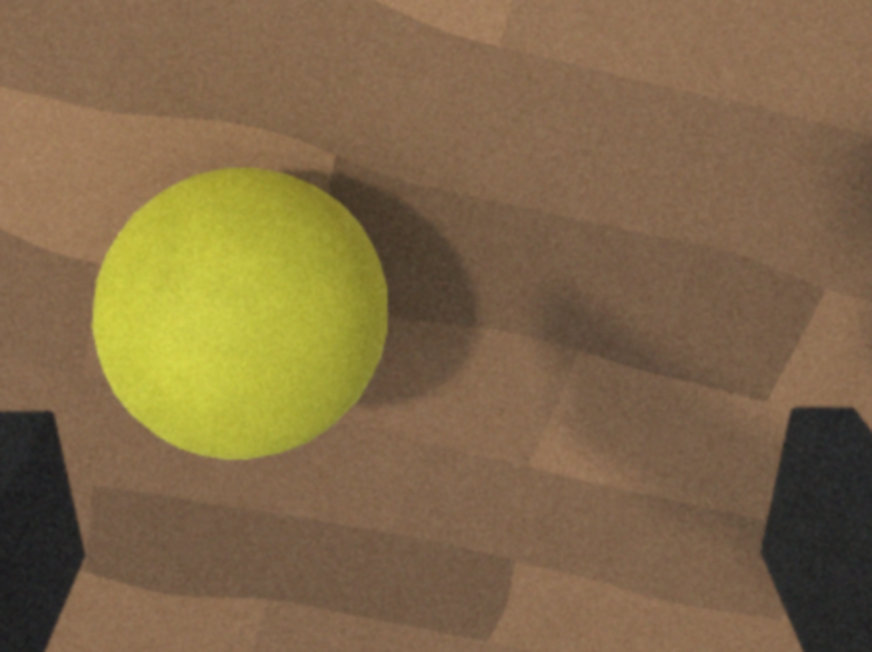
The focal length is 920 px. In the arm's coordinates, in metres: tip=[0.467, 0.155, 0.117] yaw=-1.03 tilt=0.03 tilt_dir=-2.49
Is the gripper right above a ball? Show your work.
Ball: at (241, 313)
Where the gripper would land: (420, 71)
Offset right in the image: about -0.036 m
Offset up in the image: about -0.029 m
Image right, in the arm's axes = (cos(yaw), sin(yaw)) = (cos(-1.03), sin(-1.03)) = (0.515, -0.857)
Image up, in the arm's axes = (-sin(yaw), cos(yaw)) = (0.857, 0.515)
Move = offset right * image right + offset up * image up = -0.036 * (0.515, -0.857) + (-0.029) * (0.857, 0.515) = (-0.043, 0.016) m
New position = tip + move = (0.467, 0.155) + (-0.043, 0.016) = (0.424, 0.171) m
Length of the move = sqrt((-0.043)^2 + 0.016^2) = 0.046 m
Lined up (within 0.02 m)? 0.046 >= 0.02, so no
